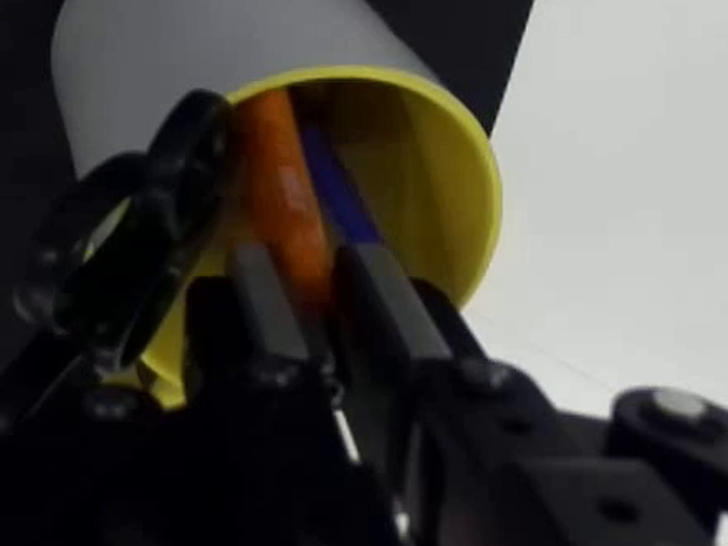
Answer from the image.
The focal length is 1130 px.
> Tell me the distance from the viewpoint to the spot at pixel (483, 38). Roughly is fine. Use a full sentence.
Seen from the camera, the spot at pixel (483, 38) lies at a depth of 0.33 m.
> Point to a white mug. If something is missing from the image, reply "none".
(214, 4)
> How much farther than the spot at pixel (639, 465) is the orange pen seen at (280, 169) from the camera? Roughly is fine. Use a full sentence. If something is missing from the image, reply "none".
The depth of the orange pen seen at (280, 169) exceeds that of the spot at pixel (639, 465) by 0.08 m.
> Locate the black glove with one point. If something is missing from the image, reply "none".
none
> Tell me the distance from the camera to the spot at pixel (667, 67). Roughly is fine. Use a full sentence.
Seen from the camera, the spot at pixel (667, 67) lies at a depth of 0.35 m.
